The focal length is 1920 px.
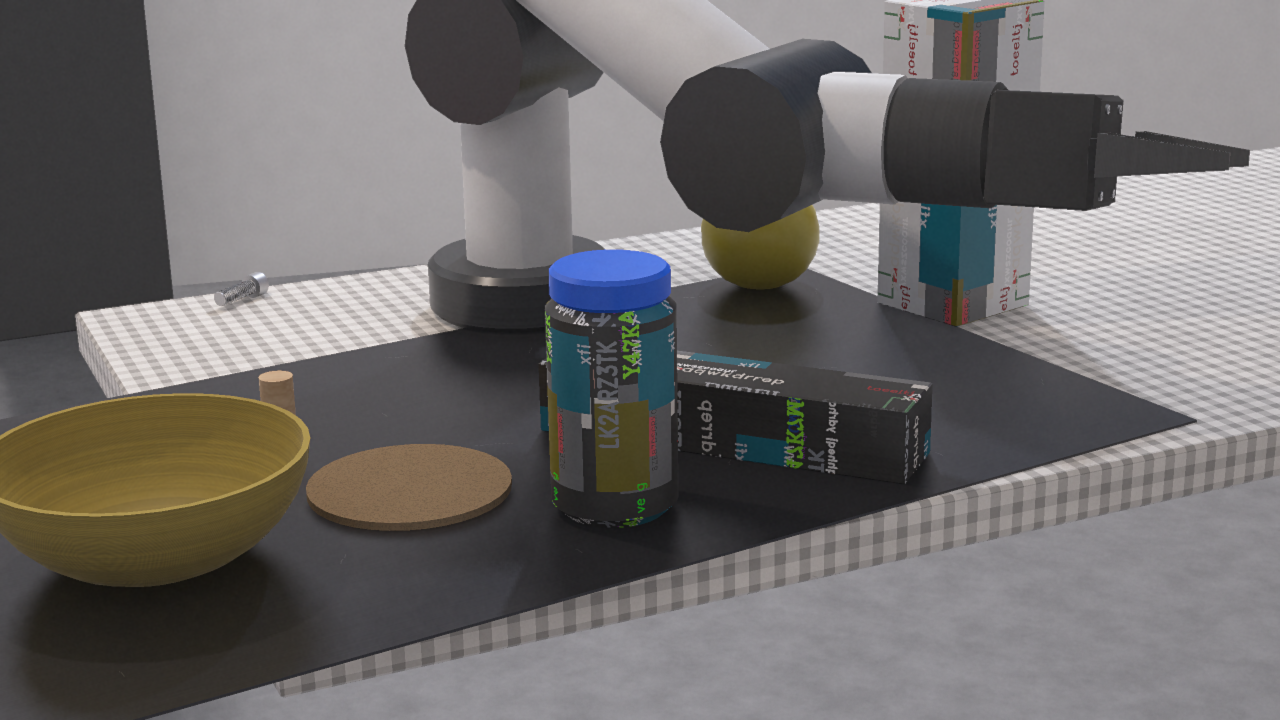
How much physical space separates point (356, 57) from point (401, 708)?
2.13m

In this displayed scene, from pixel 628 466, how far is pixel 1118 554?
7.090ft

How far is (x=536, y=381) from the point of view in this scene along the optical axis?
1.10 metres

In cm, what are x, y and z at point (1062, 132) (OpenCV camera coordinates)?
(21.0, -11.3, 95.6)

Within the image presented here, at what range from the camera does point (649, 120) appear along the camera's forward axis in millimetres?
4498

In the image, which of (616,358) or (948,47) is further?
(948,47)

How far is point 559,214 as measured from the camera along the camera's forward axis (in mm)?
1196

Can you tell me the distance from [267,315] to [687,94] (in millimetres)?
357

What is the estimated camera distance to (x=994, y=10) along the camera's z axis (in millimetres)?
1131

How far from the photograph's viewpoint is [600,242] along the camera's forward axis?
138.3cm

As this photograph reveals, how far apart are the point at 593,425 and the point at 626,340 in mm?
44

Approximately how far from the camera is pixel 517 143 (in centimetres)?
116.7

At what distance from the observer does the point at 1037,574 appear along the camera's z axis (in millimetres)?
2847

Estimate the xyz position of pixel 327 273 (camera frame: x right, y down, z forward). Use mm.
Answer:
(-716, -198, 4410)

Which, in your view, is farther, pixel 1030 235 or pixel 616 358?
pixel 1030 235

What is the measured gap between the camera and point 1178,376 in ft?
3.59
